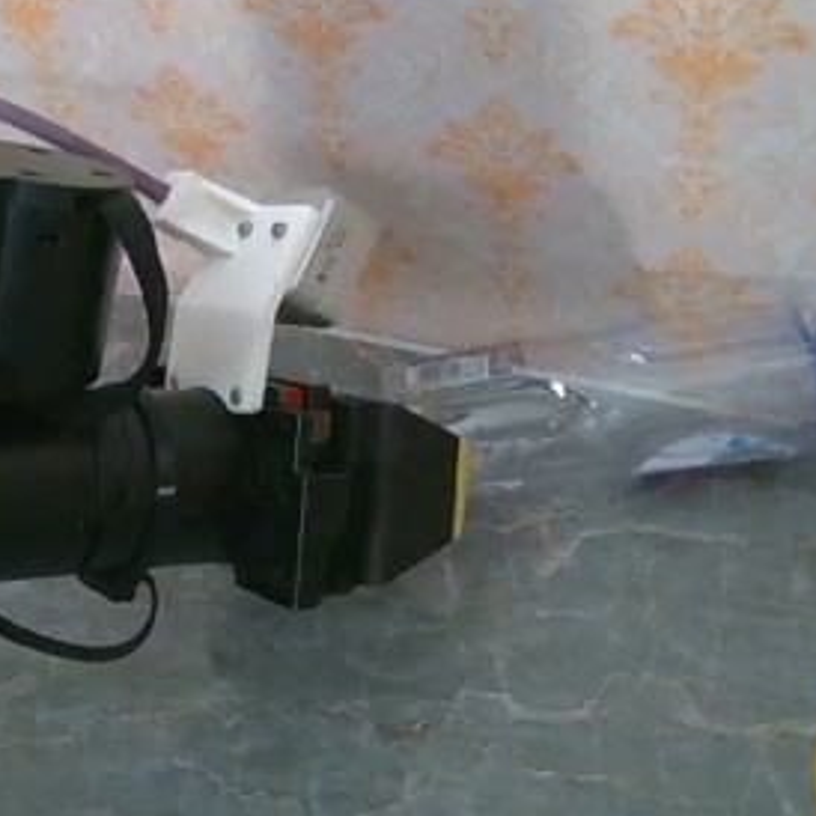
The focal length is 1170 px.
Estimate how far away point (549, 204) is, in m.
0.457
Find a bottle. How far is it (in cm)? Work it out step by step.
Location: (647, 400)
Edges: (635, 329), (655, 477)
Span in pixels = sqrt((655 - 635)^2 + (477 - 329)^2) = 149 px
Actual span: about 5.6 cm
Distance from the camera = focal length * actual span / span in pixels = 1170 * 5.6 / 149 = 44.0 cm
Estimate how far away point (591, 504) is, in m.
0.446
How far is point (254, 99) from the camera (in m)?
0.490
